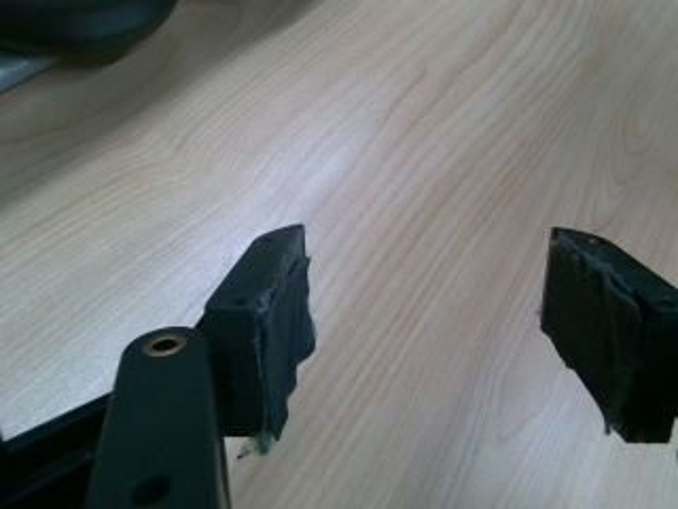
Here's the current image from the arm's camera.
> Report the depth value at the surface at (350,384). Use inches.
I'd estimate 6.8 inches.
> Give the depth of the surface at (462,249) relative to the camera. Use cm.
21.1 centimetres or so.
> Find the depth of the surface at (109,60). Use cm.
I'd say 20.9 centimetres.
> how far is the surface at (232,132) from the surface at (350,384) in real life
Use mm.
120 millimetres
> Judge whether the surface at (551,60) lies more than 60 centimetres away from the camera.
no
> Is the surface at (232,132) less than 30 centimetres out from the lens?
yes
